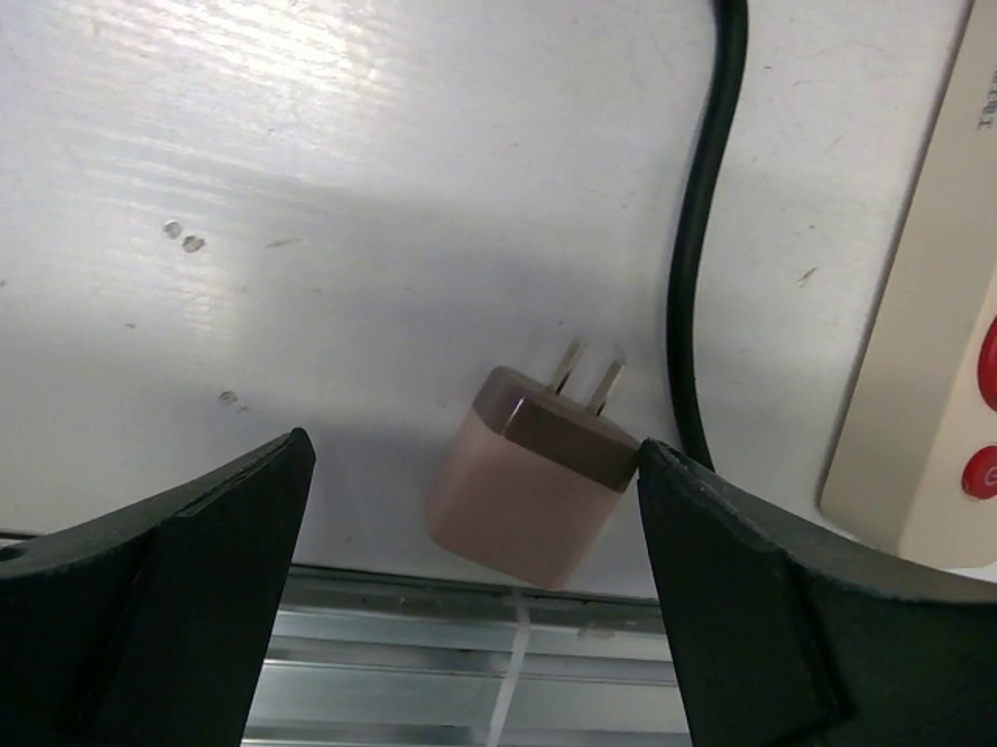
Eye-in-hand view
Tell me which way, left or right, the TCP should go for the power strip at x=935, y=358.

Right.

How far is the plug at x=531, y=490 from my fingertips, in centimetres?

2 cm.

